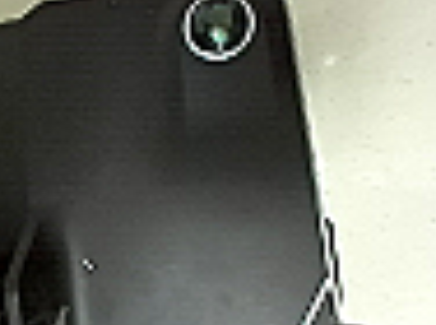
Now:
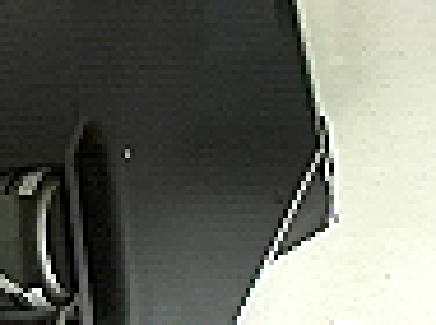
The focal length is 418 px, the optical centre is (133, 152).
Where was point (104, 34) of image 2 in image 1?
[59, 105]
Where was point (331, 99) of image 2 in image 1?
[329, 139]
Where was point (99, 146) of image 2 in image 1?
[55, 252]
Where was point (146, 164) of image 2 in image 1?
[112, 280]
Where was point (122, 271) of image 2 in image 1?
out of view
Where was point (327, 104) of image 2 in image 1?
[324, 145]
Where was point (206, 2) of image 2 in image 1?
[185, 68]
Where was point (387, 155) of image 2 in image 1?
[389, 204]
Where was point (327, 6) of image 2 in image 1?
[326, 31]
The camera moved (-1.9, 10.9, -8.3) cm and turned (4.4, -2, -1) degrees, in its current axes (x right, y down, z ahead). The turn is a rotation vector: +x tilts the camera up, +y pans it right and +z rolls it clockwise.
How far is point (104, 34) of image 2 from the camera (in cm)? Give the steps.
In image 1: (59, 105)
Lens distortion: small
Without the rotation = (59, 105) rotated by (-4.4, 2, 1) degrees = (75, 136)
Shift in y = 136 − 34 = 102 px
Pixels from centre = 136 − 152 = -16 px
Depth = (focal length × move down − pixels from centre × move ahead) ÷ shift = (418 × 10.9 − (-16) × (-8.3)) ÷ 102 = (4556.2 − 132.8) ÷ 102 = 4423.4 ÷ 102 = 43.4 cm
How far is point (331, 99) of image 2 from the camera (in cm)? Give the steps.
In image 1: (329, 139)
Lens distortion: small
Without the rotation = (329, 139) rotated by (-4.4, 2, 1) degrees = (347, 175)
Shift in y = 175 − 99 = 76 px
Pixels from centre = 175 − 152 = 23 px
Depth = (focal length × move down − pixels from centre × move ahead) ÷ shift = (418 × 10.9 − 23 × (-8.3)) ÷ 76 = (4556.2 − (-190.9)) ÷ 76 = 4747.1 ÷ 76 = 62.5 cm
